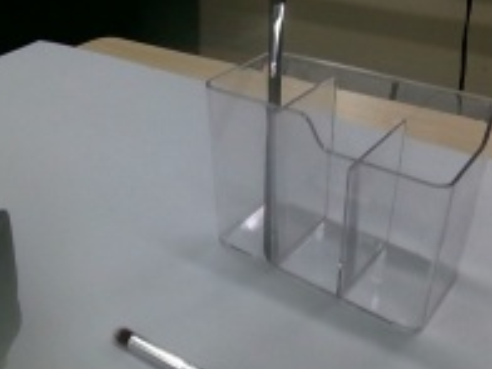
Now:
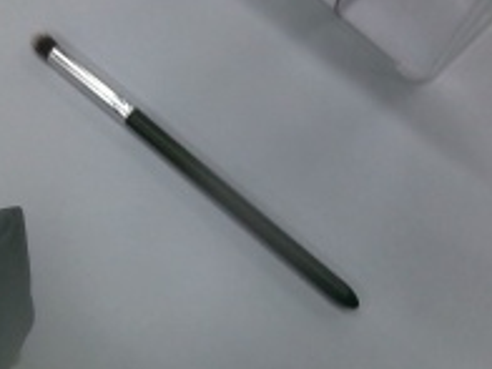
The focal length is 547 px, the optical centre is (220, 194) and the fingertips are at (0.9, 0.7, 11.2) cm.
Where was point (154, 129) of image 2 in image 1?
out of view
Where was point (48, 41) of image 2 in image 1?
[128, 332]
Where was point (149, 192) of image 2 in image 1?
out of view
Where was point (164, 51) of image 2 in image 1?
[216, 333]
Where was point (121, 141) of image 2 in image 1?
out of view
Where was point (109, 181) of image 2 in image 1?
out of view
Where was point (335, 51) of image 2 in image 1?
[344, 322]
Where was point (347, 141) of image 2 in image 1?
out of view
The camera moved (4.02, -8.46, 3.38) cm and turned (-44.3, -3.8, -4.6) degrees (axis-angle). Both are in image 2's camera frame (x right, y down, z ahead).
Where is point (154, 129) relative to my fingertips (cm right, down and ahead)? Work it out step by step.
Same point in image 1: out of view, so can't triangulate
Depth ≈ 19.6 cm
Right of the camera = (x - centre x) · depth / focal length = (154 - 220) · 19.6 / 547 = -2.4 cm
Down from the camera = (y - centre y) · depth / focal length = (129 - 194) · 19.6 / 547 = -2.3 cm
Offset = (right, down, depth) - fingertips = (-2.4, -2.3, 19.6) - (0.9, 0.7, 11.2) = (-3.3, -3.0, 8.4) cm
Would closing now pinch that exact spot? no
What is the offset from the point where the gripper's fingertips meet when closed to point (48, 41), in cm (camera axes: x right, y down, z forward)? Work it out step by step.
Same point in image 1: (128, 332)
Lens distortion: small
Without the rotation = (128, 332) rotated by (44.3, 3.8, 4.6) degrees = (165, -130)
Disparity in y = -130 - 41 = -171 px
Pixels from centre = -130 - 194 = -324 px
Depth = (focal length · move down - pixels from centre · move ahead) / disparity = (547 · (-8.46) - (-324) · 3.38) / (-171) = (-4627.62 - (-1095.12)) / (-171) = -3532.5 / (-171) = 20.7 cm
Right of the camera = (x - centre x) · depth / focal length = (48 - 220) · 20.7 / 547 = -6.5 cm
Down from the camera = (y - centre y) · depth / focal length = (41 - 194) · 20.7 / 547 = -5.8 cm
Offset = (right, down, depth) - fingertips = (-6.5, -5.8, 20.7) - (0.9, 0.7, 11.2) = (-7.4, -6.5, 9.5) cm
Would closing now pinch that exact spot? no
